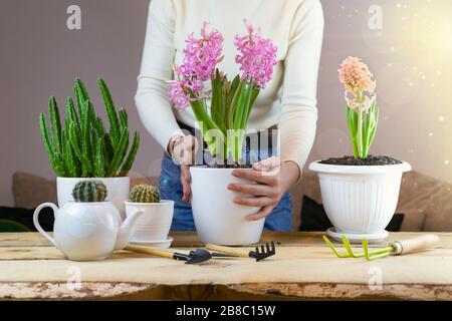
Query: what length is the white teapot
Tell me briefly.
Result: It measures roughly 0.2 m.
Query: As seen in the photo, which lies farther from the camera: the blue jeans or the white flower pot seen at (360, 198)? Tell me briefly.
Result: Looks like the blue jeans.
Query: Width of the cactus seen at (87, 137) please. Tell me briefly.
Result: Roughly 0.2 m.
